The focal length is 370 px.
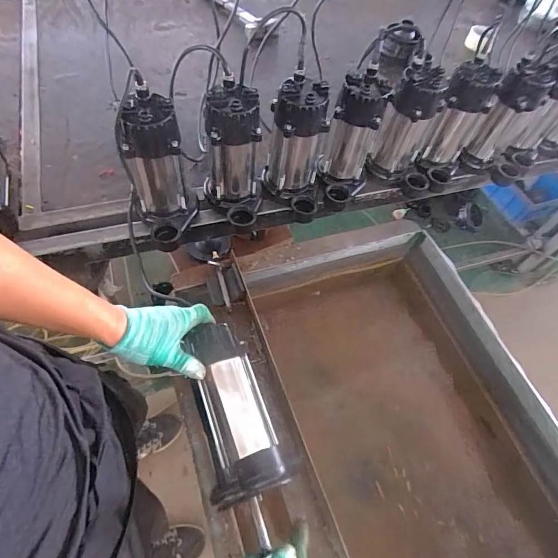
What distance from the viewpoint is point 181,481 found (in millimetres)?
1125

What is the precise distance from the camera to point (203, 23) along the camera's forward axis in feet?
3.521

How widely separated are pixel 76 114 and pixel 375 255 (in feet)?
2.573

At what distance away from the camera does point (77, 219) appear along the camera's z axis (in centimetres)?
72.1

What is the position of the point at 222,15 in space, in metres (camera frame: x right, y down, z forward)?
(-0.169, -0.787, 1.113)

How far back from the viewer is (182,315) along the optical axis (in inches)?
19.96

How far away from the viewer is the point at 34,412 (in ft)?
0.998

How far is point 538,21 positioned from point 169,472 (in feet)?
6.068

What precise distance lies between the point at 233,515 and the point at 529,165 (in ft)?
3.126

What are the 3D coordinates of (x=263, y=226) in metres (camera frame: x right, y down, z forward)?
(-0.035, -0.115, 0.812)

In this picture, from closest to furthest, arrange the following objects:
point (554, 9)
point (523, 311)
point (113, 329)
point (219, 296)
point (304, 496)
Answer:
point (113, 329) → point (304, 496) → point (219, 296) → point (554, 9) → point (523, 311)

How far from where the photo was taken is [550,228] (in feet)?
5.005

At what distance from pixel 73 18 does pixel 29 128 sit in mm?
508

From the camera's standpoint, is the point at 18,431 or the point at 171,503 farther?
the point at 171,503

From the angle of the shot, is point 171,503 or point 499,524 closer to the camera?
point 499,524

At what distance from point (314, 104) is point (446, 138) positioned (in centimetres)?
37.4

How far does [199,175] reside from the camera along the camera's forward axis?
82.2 centimetres

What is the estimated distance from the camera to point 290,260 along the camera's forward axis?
0.736 meters

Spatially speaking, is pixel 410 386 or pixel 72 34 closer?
pixel 410 386

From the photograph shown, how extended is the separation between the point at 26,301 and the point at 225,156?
18.41 inches

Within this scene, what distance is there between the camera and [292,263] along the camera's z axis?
29.17 inches

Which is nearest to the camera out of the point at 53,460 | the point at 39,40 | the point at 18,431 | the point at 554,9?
the point at 18,431

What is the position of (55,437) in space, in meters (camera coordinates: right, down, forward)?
(-0.196, 0.140, 0.328)
